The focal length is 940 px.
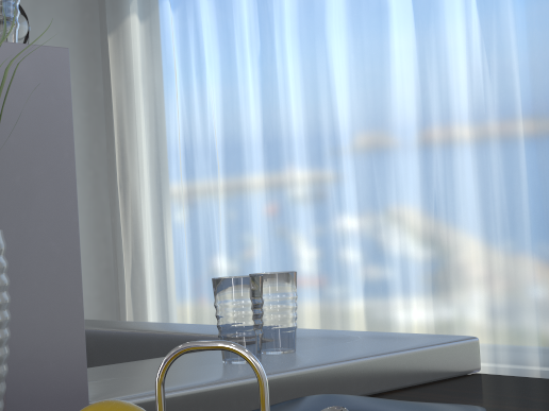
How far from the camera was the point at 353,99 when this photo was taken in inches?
175

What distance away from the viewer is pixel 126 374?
48.5 inches

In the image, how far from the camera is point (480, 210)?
3.97m

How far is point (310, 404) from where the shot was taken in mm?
1010

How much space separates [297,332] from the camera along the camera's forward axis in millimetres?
1692

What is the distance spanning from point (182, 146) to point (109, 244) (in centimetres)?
109

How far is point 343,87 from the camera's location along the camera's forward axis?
4517mm

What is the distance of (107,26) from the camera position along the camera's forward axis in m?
5.90

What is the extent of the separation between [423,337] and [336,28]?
3.22m

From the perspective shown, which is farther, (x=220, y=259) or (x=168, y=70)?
(x=168, y=70)

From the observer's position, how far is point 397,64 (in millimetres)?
4342

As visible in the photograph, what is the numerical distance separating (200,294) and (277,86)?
1269 millimetres

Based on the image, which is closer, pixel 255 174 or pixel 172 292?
pixel 255 174

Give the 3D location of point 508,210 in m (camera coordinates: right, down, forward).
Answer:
(0.94, 0.02, 3.93)

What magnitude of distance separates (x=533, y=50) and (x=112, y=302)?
330cm

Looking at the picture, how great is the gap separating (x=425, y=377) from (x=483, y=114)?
2.72 meters

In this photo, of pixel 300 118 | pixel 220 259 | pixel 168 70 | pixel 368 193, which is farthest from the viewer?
pixel 168 70

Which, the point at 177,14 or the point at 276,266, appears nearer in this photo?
the point at 276,266

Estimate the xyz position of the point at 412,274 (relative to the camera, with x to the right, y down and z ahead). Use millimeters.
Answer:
(609, 310, 4290)

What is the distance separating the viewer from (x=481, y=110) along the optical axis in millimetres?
3980

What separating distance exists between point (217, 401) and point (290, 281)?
0.97 feet

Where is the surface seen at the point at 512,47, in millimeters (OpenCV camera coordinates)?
(951, -637, 3950)

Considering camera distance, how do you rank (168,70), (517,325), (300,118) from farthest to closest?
1. (168,70)
2. (300,118)
3. (517,325)
